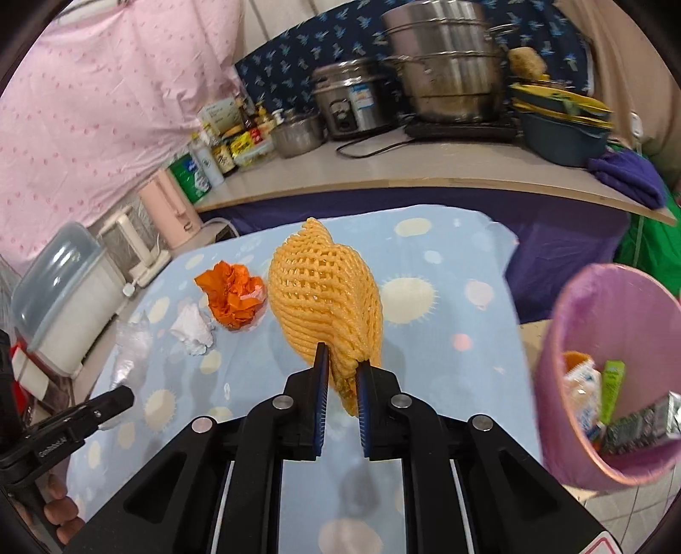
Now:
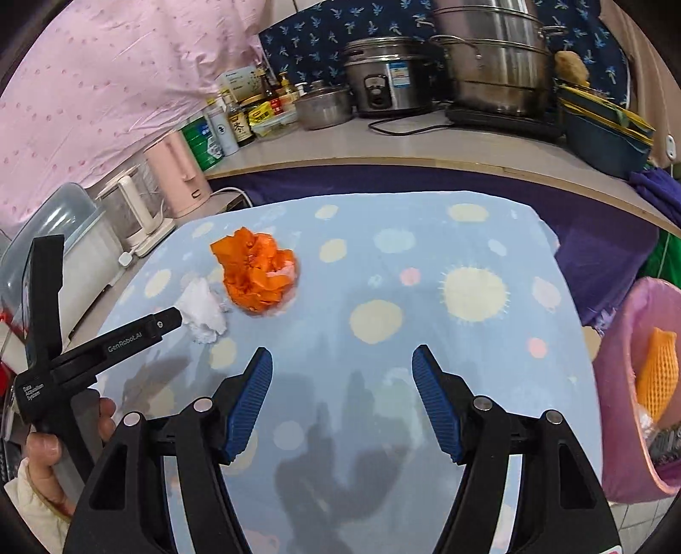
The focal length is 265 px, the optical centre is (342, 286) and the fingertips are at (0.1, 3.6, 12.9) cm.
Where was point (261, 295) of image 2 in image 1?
[235, 315]
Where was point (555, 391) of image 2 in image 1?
[480, 380]
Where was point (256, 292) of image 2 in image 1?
[232, 312]
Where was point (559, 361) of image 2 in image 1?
[485, 353]
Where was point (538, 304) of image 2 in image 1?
[470, 303]
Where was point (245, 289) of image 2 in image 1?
[226, 310]
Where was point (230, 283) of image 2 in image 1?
[213, 306]
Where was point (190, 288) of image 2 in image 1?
[184, 313]
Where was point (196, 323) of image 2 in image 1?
[189, 339]
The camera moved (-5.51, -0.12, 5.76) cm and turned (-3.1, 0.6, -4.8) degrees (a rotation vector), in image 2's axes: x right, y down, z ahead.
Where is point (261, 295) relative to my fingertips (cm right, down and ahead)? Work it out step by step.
Same point in image 1: (235, 315)
Lens distortion: too large to triangulate
Depth by eye: about 23.4 cm
Right of the camera: about -7.4 cm
Down from the camera: about 0.9 cm
From the fingertips = (right, down, depth) - fingertips = (-7.4, 0.9, 23.4) - (0.1, 3.6, 12.9) = (-7.5, -2.7, 10.5) cm
Would the fingertips close on that exact spot? no
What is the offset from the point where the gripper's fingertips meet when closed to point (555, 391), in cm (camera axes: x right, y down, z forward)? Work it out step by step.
Same point in image 1: (480, 380)
Lens distortion: too large to triangulate
Depth by eye: about 14.1 cm
Right of the camera: about 16.4 cm
Down from the camera: about 8.1 cm
From the fingertips = (right, down, depth) - fingertips = (16.4, 8.1, 14.1) - (0.1, 3.6, 12.9) = (16.3, 4.5, 1.2) cm
Would the fingertips close on that exact spot? no
